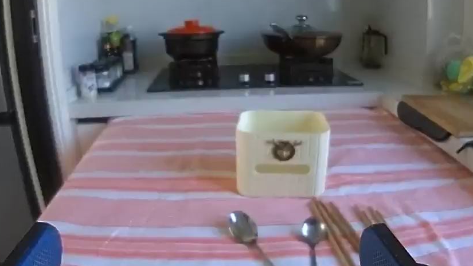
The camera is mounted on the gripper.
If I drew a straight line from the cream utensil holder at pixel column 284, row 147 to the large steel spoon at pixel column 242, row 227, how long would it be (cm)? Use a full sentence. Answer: Measured in 3D, the distance from the cream utensil holder at pixel column 284, row 147 to the large steel spoon at pixel column 242, row 227 is 15.7 cm.
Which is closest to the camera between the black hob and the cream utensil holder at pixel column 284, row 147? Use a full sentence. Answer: Looking at the black hob and the cream utensil holder at pixel column 284, row 147, what sits nearer the lens is the cream utensil holder.
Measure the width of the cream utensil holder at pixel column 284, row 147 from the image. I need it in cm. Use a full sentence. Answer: Side to side, the width of the cream utensil holder at pixel column 284, row 147 is about 16.0 cm.
